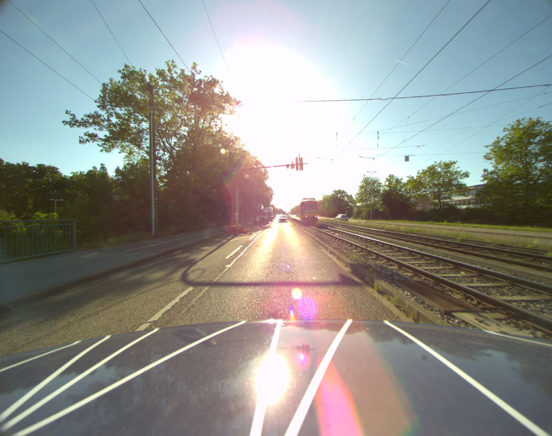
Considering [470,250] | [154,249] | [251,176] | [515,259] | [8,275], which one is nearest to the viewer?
[8,275]

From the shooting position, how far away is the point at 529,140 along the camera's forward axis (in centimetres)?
2594

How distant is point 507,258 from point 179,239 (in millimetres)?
16304

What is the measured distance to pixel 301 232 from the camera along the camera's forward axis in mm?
17726

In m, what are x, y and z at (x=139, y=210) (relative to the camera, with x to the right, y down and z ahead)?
(-10.12, -0.55, 15.43)

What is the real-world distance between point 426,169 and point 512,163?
37.7 feet

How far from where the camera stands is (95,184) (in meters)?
14.7

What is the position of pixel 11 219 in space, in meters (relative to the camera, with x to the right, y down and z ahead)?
(-15.75, 0.08, 12.58)

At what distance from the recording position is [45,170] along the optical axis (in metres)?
44.1

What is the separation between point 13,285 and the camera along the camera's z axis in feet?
16.5

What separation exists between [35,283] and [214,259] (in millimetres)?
4562

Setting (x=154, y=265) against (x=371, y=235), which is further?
(x=371, y=235)

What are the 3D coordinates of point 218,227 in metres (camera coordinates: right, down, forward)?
(-7.13, 1.22, 25.64)

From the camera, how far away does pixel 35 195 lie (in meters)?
49.0

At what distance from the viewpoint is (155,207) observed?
1551cm

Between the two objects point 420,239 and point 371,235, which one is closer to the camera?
point 420,239

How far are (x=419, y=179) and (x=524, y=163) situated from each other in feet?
43.4

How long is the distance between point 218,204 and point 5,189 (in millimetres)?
49193

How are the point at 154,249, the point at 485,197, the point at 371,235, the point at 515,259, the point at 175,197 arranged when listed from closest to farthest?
the point at 515,259 < the point at 154,249 < the point at 371,235 < the point at 175,197 < the point at 485,197

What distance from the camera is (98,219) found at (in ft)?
46.1

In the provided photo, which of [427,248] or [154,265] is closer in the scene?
[154,265]

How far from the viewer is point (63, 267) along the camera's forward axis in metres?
6.69

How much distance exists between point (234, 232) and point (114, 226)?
9.12 m
